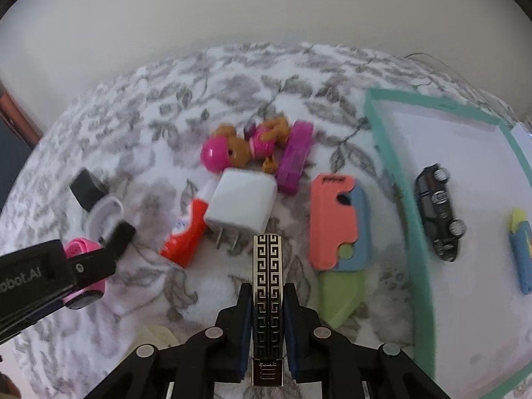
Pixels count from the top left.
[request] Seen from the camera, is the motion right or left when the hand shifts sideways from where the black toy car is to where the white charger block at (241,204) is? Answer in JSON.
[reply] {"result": "left"}
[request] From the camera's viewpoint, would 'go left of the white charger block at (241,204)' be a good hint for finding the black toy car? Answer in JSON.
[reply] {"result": "no"}
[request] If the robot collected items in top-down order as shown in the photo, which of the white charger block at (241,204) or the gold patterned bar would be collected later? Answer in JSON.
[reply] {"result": "the gold patterned bar"}
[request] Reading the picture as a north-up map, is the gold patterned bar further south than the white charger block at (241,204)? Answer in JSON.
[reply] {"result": "yes"}
